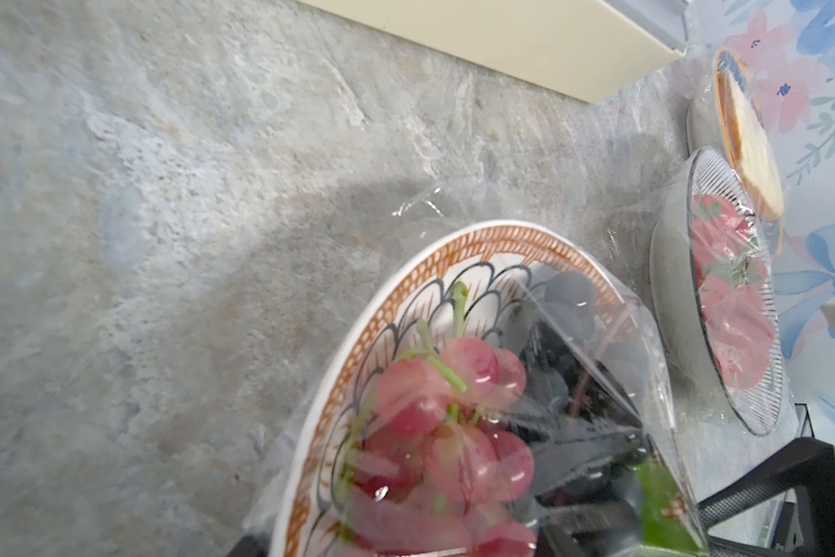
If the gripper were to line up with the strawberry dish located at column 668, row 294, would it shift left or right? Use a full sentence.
Relative to the end effector, the strawberry dish located at column 668, row 294 falls on the right.
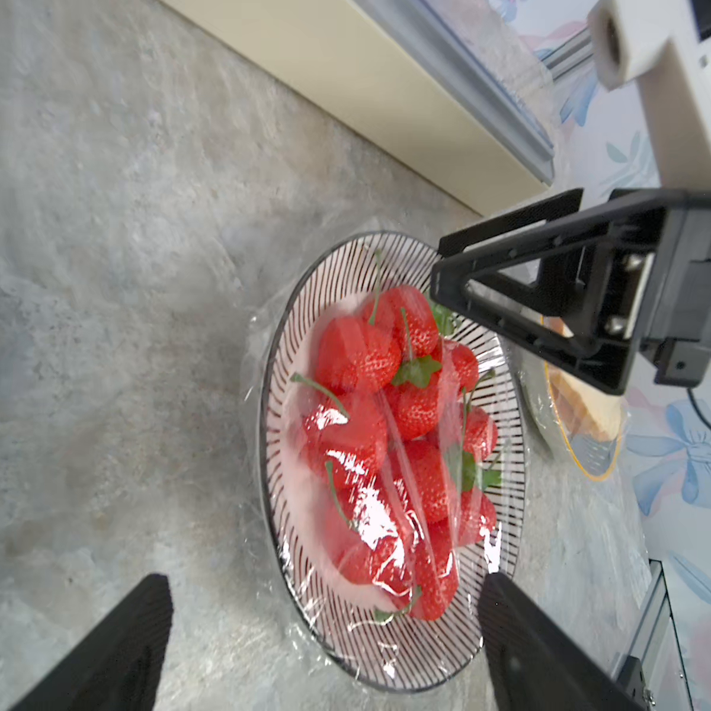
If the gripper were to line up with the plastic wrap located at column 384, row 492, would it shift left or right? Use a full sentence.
Relative to the end effector, the plastic wrap located at column 384, row 492 falls on the right.
